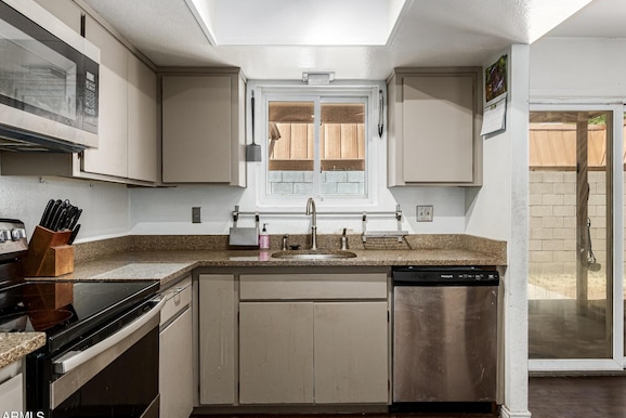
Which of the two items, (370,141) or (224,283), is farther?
(370,141)

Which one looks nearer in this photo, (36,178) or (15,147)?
(15,147)

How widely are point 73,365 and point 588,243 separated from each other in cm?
317

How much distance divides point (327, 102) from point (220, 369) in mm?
1921

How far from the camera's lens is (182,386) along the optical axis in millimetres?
2155

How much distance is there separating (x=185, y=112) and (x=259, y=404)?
5.85ft

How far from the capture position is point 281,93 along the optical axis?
3080 millimetres

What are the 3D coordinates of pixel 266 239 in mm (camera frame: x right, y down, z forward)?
(-313, 210, 2927)

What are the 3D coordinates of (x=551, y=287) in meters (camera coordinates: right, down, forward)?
(1.69, 0.56, 3.03)

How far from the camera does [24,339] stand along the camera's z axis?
977mm

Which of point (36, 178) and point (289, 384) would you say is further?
point (289, 384)

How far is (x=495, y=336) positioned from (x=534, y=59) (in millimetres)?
1860

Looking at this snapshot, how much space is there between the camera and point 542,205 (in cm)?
299

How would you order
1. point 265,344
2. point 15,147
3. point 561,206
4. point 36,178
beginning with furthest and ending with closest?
point 561,206, point 265,344, point 36,178, point 15,147

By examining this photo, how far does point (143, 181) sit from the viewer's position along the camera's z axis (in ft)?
8.16

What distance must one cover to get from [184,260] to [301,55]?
1.33 metres

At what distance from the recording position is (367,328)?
7.82 feet

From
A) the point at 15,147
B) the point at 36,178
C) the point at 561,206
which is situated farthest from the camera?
the point at 561,206

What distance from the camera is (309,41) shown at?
2.29 m

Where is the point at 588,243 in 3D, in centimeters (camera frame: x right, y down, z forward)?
(193, 24, 299)

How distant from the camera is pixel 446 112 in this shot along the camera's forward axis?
2695 millimetres

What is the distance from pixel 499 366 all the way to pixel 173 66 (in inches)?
103

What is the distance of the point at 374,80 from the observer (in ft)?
9.83
